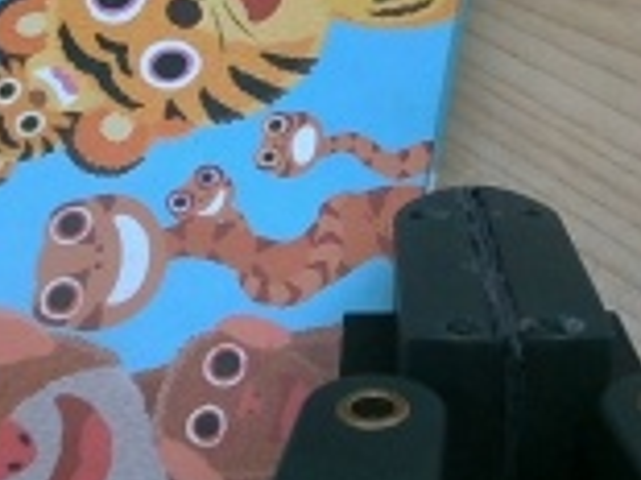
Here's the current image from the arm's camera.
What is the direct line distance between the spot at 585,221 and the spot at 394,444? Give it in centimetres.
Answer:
About 7.5 centimetres
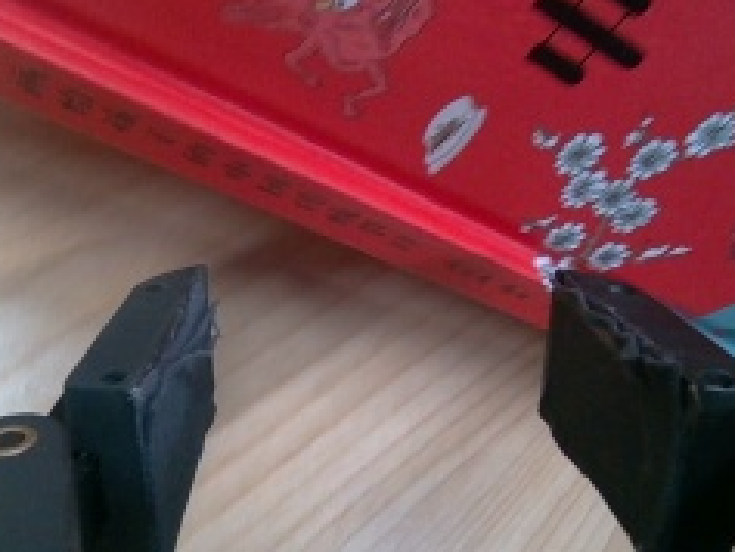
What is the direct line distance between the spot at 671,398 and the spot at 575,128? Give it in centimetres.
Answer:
About 5.3 centimetres
